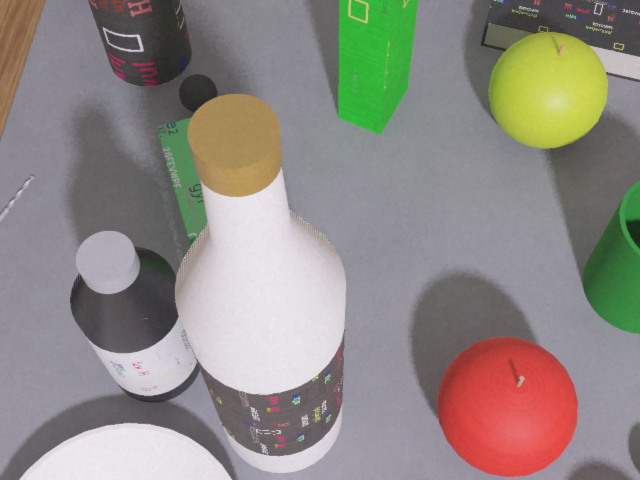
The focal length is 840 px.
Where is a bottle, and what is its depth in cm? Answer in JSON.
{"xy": [132, 317], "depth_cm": 44.6}
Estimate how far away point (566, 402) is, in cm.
47.0
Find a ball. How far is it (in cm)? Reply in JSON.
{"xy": [196, 91], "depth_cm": 62.9}
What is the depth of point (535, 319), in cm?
56.5
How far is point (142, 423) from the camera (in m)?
0.535
